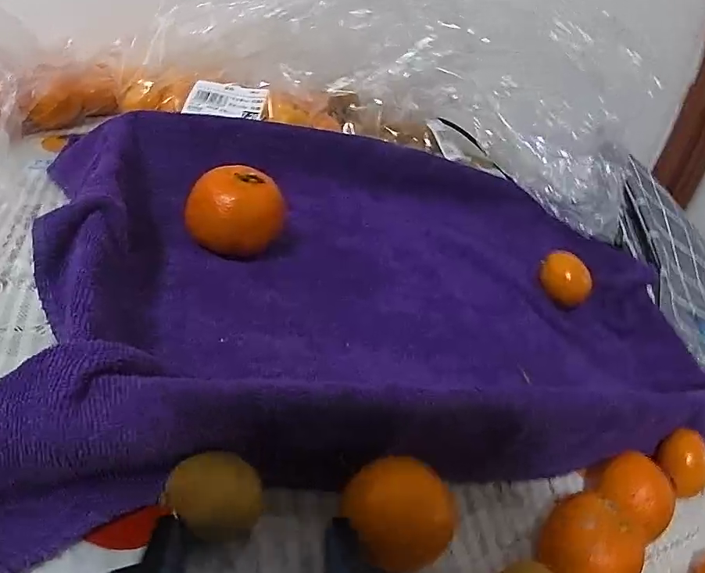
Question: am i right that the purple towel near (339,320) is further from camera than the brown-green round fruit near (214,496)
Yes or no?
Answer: Yes

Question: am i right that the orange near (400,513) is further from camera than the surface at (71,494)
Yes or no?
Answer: Yes

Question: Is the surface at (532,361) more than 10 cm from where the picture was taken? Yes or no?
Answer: Yes

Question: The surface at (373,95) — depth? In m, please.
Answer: About 0.377 m

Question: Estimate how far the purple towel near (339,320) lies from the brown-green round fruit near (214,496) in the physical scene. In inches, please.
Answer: About 4.2 in

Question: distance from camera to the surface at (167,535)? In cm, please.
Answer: About 9.1 cm

